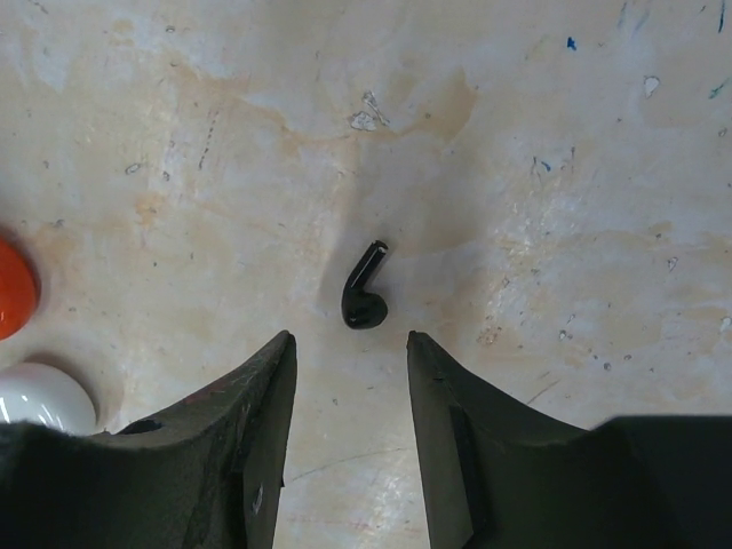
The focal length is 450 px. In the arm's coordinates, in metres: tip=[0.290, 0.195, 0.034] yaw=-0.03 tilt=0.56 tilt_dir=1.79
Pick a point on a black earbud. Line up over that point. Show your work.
Black earbud: at (364, 309)
Spot straight below the gripper: (360, 322)
Offset right in the image ≈ 0.001 m
Offset up in the image ≈ 0.005 m
Image right, in the arm's axes = (cos(yaw), sin(yaw)) = (cos(-0.03), sin(-0.03)) = (1.000, -0.030)
Image up, in the arm's axes = (-sin(yaw), cos(yaw)) = (0.030, 1.000)
Move = offset right × image right + offset up × image up = 0.001 × (1.000, -0.030) + 0.005 × (0.030, 1.000) = (0.001, 0.005) m
Goal = tip + move = (0.290, 0.195) + (0.001, 0.005) = (0.291, 0.200) m
Distance to move = √(0.001² + 0.005²) = 0.005 m
Already lined up (within 0.02 m)? 0.005 < 0.02, so yes
